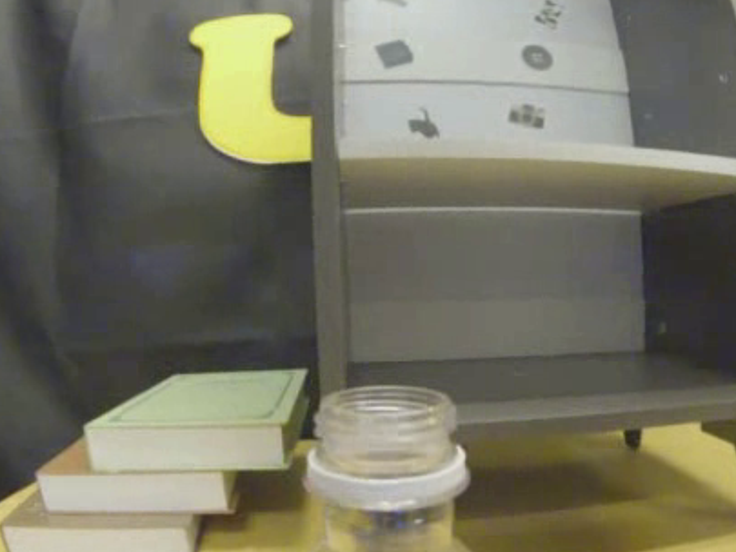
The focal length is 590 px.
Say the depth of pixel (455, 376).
54.7 centimeters
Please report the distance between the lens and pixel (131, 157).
86.7 centimeters
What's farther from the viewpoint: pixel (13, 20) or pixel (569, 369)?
pixel (13, 20)
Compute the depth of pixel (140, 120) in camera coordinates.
87.7 centimeters
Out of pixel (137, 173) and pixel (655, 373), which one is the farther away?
pixel (137, 173)
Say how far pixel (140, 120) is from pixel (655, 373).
84.6 centimeters
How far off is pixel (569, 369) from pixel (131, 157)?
74.0 centimeters
